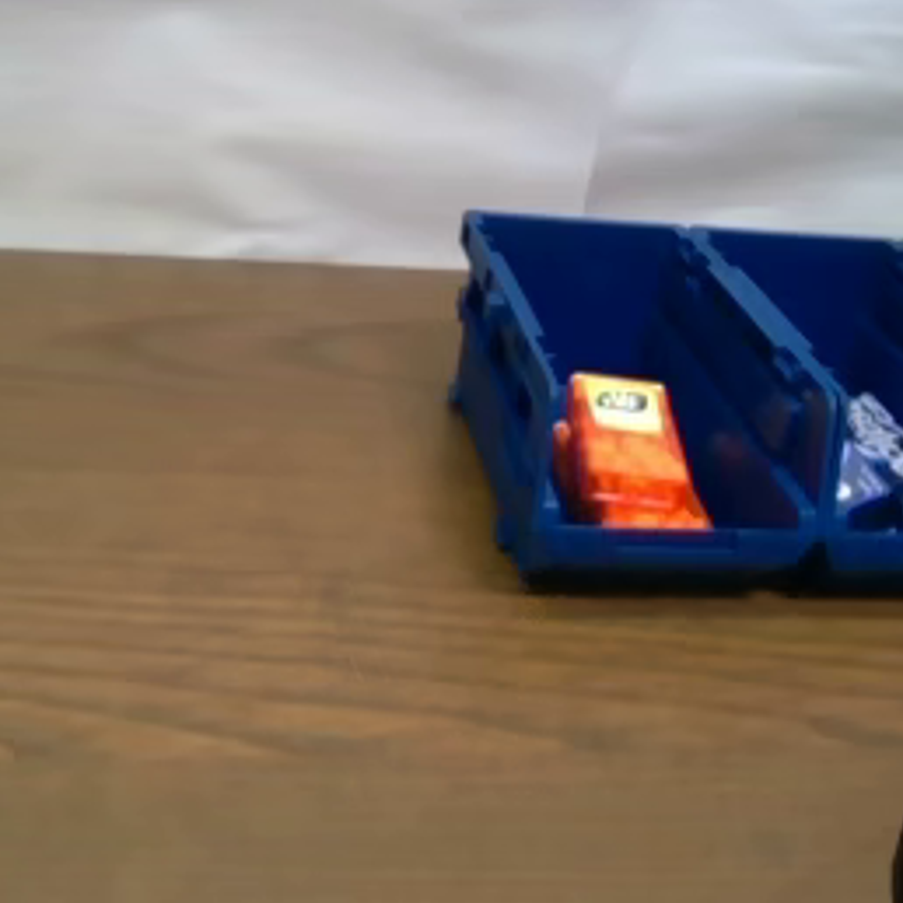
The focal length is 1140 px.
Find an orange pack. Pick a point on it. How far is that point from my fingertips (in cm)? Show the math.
Where the fingertips would meet: pixel (328, 840), depth ≈ 9.6 cm
Orange pack: pixel (617, 453), depth ≈ 39.6 cm
Ahead = object depth - fingertip depth = 39.6 - 9.6 = 30.0 cm
Right of the fingertips ≈ 10.2 cm
Down from the fingertips ≈ -2.4 cm
Straight-line distance = √(ahead² + right² + down²) = √(30.0² + 10.2² + (-2.4)²) = 31.8 cm
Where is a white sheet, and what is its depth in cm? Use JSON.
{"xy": [159, 19], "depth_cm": 55.3}
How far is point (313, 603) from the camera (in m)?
0.383
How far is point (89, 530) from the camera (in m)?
0.408
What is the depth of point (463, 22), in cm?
56.2
